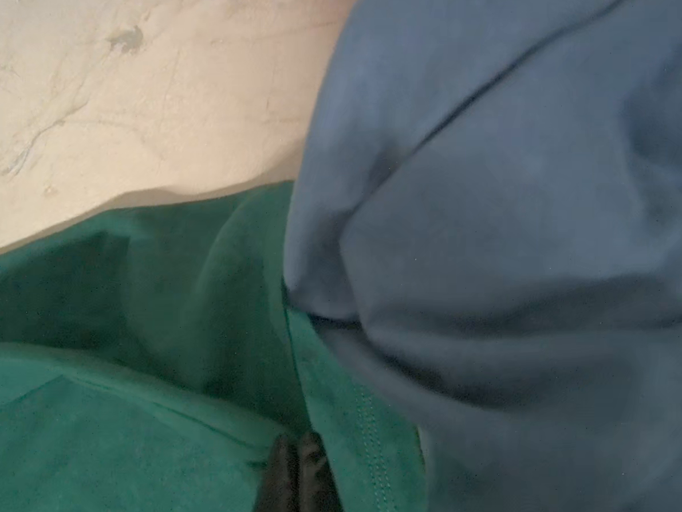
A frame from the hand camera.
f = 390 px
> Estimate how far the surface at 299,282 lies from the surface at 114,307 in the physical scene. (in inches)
Around 5.1 inches, point to point.
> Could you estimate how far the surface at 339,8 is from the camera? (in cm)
About 20.4 centimetres from the camera.
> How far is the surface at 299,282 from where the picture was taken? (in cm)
Around 11.3 centimetres.
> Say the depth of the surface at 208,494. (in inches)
The depth is 7.0 inches.
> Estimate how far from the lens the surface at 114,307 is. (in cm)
About 18.8 centimetres.
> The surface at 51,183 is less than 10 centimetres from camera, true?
no
